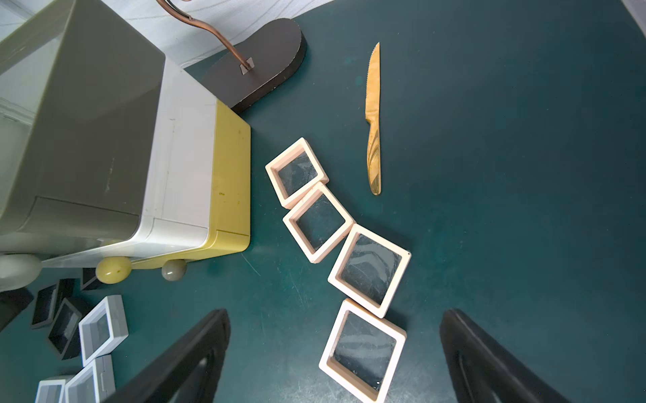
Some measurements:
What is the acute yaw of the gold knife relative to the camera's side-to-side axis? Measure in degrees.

87

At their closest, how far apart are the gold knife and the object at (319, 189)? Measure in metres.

0.040

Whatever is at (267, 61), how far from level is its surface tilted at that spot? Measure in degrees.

1

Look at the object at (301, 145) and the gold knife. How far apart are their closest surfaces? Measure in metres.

0.053

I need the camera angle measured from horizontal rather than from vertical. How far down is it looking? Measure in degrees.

64

